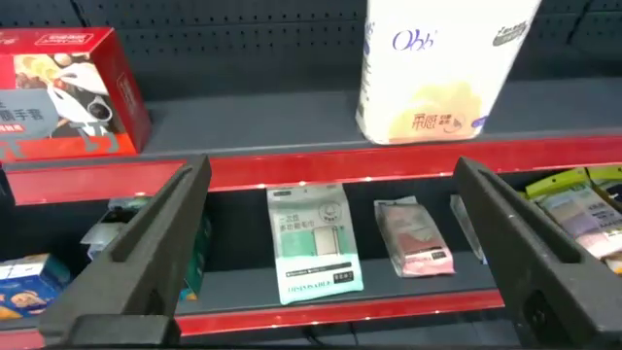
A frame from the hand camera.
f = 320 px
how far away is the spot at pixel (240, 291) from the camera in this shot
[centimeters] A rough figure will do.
The camera is 63cm from the spot at pixel (240, 291).
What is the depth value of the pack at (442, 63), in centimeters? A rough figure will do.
The pack at (442, 63) sits about 31cm away.
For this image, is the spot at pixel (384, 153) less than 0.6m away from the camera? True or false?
True
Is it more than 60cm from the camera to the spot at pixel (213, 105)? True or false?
False
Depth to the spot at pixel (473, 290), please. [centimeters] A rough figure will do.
I'd say 66cm.
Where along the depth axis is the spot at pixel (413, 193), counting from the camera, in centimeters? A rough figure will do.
The spot at pixel (413, 193) sits about 83cm away.
